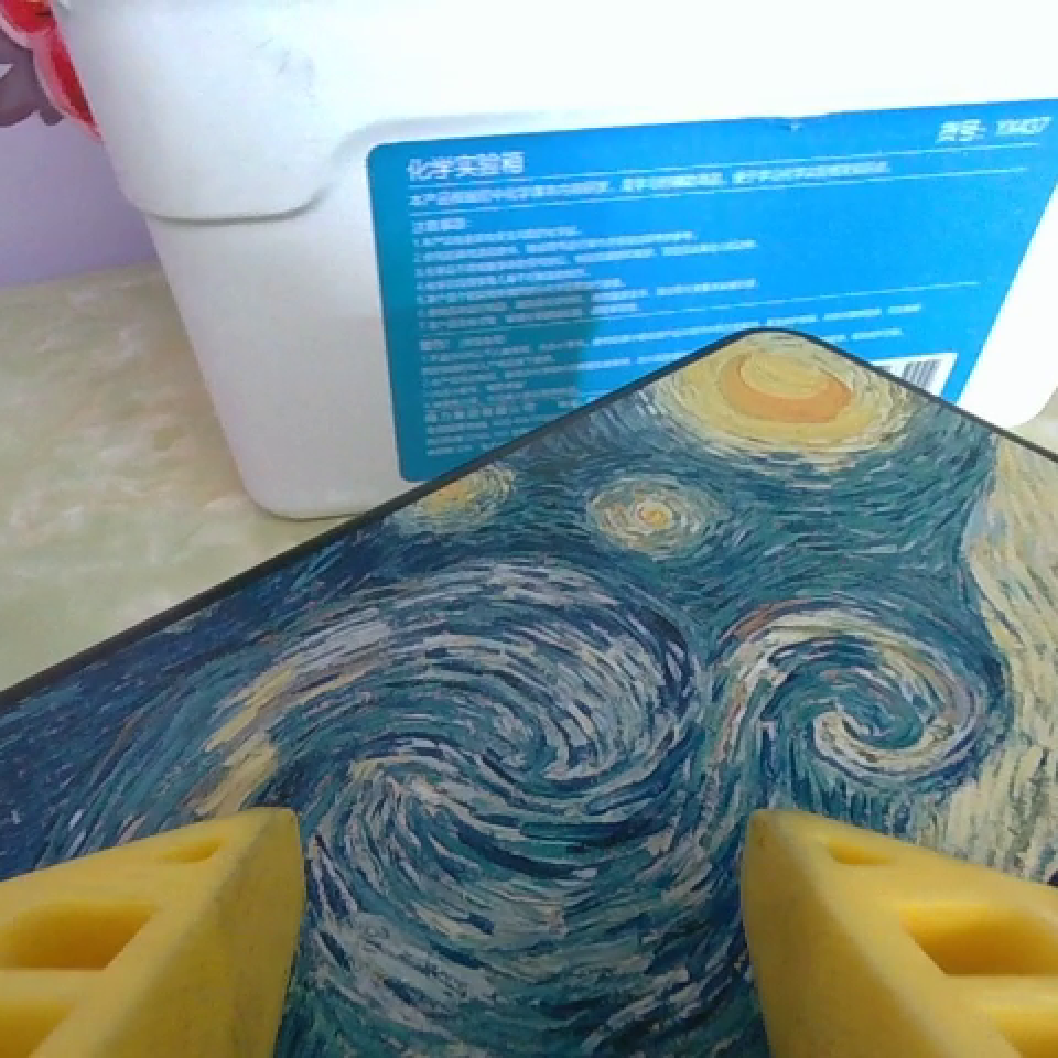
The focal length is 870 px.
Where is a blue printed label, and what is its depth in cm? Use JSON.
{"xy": [558, 263], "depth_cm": 21.6}
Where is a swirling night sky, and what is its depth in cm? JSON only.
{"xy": [763, 583], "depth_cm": 13.2}
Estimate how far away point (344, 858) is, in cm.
10.0
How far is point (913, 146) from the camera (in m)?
0.212
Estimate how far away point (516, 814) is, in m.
0.105
